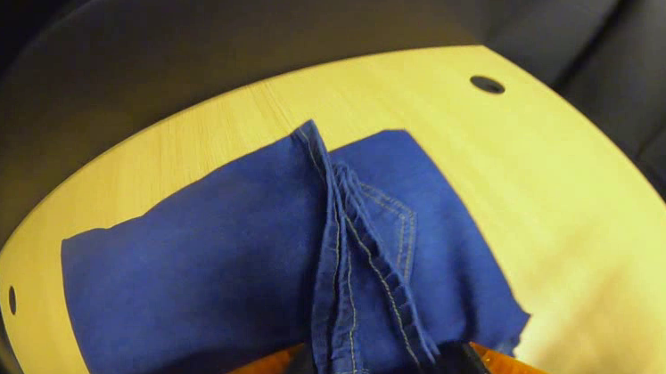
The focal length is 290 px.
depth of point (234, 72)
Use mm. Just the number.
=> 256
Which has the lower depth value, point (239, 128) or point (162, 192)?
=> point (162, 192)
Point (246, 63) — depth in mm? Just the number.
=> 253
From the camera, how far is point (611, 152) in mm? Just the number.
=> 243
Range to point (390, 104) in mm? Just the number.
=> 263
